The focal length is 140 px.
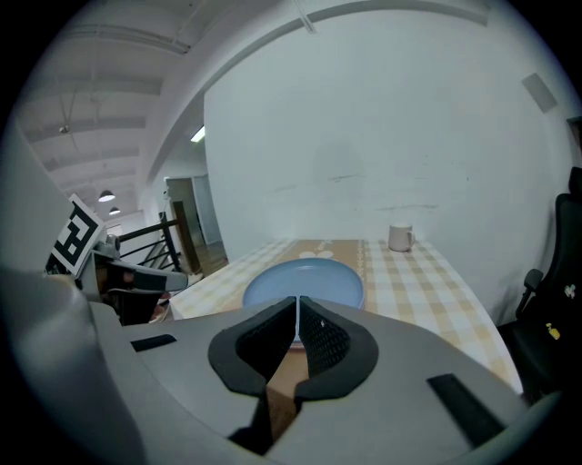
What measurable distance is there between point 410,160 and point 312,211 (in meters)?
0.489

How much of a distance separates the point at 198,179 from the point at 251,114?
13.846 ft

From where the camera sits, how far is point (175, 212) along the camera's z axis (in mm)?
1557

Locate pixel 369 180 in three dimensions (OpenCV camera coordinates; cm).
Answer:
(30.2, -20.3, 51.7)

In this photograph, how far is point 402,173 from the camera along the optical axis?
450mm

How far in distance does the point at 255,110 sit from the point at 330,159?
576 mm

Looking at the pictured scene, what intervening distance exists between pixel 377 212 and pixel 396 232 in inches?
5.88

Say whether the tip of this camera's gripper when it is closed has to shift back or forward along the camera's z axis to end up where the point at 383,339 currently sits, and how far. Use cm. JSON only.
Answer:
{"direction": "back", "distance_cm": 5.7}

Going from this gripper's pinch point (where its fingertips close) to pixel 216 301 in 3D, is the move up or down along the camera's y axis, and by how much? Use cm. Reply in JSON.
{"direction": "down", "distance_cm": 14.6}

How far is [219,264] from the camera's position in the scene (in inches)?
94.42

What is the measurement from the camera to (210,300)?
323 millimetres

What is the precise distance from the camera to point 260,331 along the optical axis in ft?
0.219

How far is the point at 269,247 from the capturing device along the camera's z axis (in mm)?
696

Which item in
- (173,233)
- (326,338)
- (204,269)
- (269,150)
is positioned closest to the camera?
(326,338)

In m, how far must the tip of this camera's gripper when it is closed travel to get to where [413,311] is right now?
0.265

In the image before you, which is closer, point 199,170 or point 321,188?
point 321,188

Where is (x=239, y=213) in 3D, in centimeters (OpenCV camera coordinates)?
(-40.2, -10.4, 90.9)

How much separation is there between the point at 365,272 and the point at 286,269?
0.725ft

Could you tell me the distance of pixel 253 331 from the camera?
6.2cm

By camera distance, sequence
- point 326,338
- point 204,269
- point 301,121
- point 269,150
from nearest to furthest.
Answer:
1. point 326,338
2. point 301,121
3. point 269,150
4. point 204,269

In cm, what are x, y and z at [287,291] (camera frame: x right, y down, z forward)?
(-2.2, 15.0, 30.6)

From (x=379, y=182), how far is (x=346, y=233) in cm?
27.2

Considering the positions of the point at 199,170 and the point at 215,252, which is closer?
the point at 215,252

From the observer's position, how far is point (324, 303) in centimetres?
9.4

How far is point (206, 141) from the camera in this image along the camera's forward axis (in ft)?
2.980

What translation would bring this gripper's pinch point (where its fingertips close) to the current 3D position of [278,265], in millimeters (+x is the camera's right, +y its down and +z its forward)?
(-44, 49, 262)

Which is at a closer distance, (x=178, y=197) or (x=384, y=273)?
(x=384, y=273)
